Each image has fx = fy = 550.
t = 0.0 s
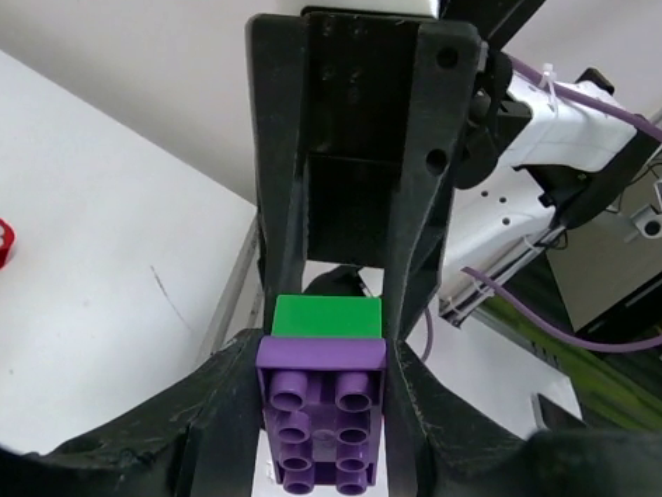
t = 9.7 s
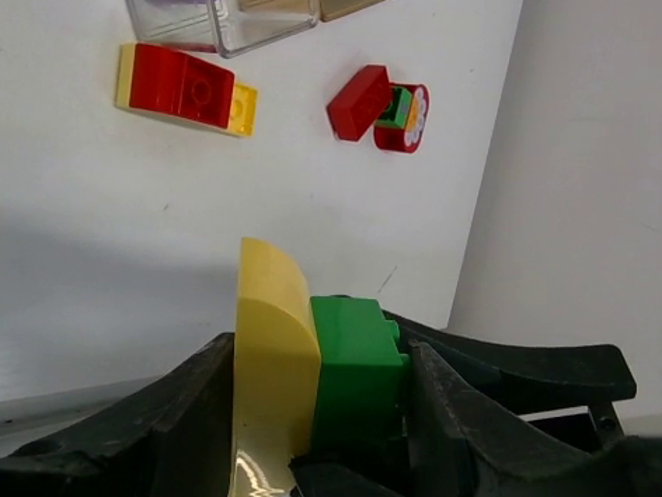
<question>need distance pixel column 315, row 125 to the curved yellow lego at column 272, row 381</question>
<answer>34.4 cm</answer>
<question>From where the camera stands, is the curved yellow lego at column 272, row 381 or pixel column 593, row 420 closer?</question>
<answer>The curved yellow lego at column 272, row 381</answer>
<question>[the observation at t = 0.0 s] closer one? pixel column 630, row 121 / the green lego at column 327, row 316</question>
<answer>The green lego at column 327, row 316</answer>
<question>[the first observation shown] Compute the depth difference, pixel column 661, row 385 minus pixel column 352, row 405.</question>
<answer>360.8 cm</answer>
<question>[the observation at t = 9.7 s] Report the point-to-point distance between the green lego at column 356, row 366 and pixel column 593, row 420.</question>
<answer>12.5 cm</answer>
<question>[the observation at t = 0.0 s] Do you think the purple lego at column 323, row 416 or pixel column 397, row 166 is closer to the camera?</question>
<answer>The purple lego at column 323, row 416</answer>
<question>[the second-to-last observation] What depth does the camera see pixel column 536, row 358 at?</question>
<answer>97.6 cm</answer>
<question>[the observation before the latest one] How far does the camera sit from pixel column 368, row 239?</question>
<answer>23.7 cm</answer>
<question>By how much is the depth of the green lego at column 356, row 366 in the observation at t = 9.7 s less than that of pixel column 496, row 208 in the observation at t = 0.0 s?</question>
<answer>41.0 cm</answer>
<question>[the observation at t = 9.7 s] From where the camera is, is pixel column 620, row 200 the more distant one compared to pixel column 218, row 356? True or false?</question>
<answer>True</answer>
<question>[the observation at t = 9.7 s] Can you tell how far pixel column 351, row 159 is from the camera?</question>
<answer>49.3 cm</answer>
